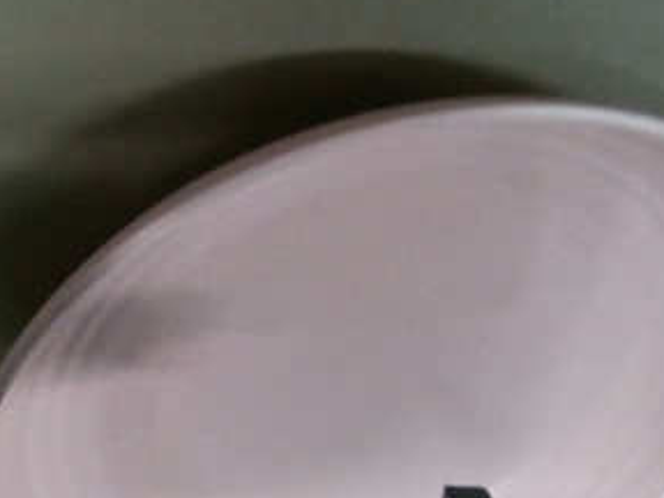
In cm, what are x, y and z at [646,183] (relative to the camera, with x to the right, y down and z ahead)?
(6.5, -1.4, 19.1)

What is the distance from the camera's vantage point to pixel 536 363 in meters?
0.222

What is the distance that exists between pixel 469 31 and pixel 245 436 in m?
0.106

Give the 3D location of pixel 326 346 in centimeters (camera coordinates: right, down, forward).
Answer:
(-0.2, 2.2, 20.1)

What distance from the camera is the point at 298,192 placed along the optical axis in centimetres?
17.2

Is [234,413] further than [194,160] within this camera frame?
Yes

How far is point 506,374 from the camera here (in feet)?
0.728

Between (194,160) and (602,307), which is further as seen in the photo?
(602,307)

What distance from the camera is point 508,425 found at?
0.234m

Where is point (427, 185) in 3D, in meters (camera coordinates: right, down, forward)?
(0.019, -0.013, 0.181)

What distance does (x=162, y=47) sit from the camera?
5.96 inches

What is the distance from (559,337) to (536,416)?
27 millimetres

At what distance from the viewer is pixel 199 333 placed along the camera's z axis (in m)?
0.188

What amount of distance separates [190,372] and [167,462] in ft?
0.091

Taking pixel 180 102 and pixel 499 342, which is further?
pixel 499 342

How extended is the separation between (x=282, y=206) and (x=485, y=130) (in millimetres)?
41

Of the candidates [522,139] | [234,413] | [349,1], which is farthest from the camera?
[234,413]

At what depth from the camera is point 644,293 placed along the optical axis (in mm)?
216

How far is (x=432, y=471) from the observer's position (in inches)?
9.32

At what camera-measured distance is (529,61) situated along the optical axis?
17.4 centimetres

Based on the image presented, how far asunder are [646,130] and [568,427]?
102mm

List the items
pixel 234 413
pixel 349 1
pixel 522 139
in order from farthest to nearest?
pixel 234 413, pixel 522 139, pixel 349 1

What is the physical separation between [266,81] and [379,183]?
3.1cm
